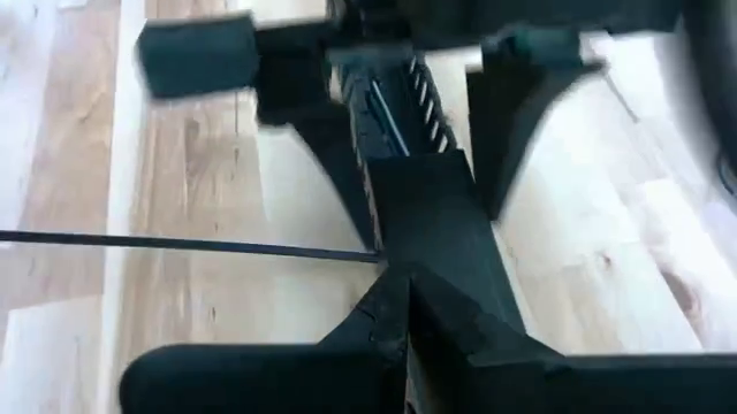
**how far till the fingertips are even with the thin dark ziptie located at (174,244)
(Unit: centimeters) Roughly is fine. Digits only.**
9

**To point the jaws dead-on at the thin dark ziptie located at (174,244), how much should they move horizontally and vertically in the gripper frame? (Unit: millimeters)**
left 121 / down 36

